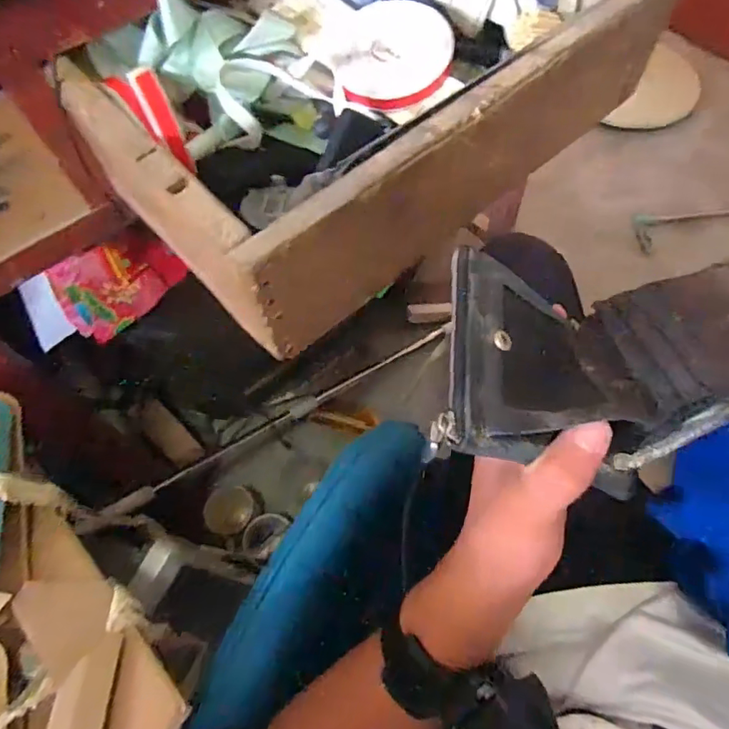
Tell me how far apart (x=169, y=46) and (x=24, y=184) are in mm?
147

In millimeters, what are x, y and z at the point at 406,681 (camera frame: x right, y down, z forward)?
(25, 175, 310)

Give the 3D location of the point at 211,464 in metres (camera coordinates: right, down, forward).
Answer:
(-0.237, 0.154, 0.874)

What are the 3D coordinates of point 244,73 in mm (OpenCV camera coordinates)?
(-83, -207, 378)

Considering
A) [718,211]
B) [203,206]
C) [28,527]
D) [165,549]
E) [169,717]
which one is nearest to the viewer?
[203,206]

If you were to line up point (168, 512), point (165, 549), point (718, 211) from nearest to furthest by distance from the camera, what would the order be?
1. point (165, 549)
2. point (168, 512)
3. point (718, 211)

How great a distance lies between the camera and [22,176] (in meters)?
0.40

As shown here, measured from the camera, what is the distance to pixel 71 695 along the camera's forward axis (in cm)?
33.2

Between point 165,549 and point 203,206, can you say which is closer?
point 203,206

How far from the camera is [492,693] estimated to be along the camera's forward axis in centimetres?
29.7

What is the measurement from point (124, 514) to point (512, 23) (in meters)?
0.76

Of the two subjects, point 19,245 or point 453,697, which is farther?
point 19,245

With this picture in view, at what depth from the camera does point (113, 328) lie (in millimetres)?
634

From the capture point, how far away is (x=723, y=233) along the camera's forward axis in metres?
1.15

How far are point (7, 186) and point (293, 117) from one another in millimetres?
214

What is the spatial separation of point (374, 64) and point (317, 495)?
0.33 meters

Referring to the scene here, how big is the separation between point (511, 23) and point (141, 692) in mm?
551

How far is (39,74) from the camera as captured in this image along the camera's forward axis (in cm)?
36.3

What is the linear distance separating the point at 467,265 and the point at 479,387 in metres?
0.07

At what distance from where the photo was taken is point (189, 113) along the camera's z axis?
45.2 cm

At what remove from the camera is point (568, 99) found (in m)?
0.39

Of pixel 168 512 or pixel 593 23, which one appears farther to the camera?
pixel 168 512

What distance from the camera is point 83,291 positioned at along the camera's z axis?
64.4 cm
